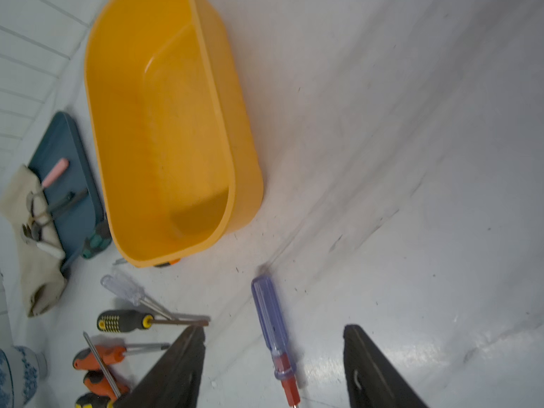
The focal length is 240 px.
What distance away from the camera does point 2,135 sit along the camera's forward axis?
539 mm

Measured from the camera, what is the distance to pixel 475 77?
0.498 feet

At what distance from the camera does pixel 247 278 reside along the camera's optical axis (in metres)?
0.242

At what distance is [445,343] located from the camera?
0.163m

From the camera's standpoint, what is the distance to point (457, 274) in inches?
6.27

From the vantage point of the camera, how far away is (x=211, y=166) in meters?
0.254

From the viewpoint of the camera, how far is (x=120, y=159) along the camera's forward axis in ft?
0.852

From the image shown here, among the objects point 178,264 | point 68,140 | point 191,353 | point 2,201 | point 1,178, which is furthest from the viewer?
point 1,178

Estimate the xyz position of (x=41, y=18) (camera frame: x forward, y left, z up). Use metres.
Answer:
(0.380, 0.373, 0.280)

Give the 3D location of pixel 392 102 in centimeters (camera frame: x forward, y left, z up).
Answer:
(17.4, -8.9, 7.0)

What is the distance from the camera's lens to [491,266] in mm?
151

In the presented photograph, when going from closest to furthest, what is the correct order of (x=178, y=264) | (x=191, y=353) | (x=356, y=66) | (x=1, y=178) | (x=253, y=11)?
1. (x=191, y=353)
2. (x=356, y=66)
3. (x=253, y=11)
4. (x=178, y=264)
5. (x=1, y=178)

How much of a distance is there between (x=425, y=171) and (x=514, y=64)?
0.074 m

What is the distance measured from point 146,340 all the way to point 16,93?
1.727 feet

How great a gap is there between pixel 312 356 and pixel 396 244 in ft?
0.391

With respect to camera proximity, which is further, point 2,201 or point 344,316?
point 2,201

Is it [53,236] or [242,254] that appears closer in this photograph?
[242,254]

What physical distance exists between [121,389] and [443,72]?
502 mm

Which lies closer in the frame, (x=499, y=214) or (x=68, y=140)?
(x=499, y=214)

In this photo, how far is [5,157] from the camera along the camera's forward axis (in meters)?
0.596

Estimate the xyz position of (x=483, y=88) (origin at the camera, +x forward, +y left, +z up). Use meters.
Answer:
(0.150, -0.134, 0.069)

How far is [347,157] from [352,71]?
6.3cm

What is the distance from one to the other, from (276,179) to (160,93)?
18.8cm
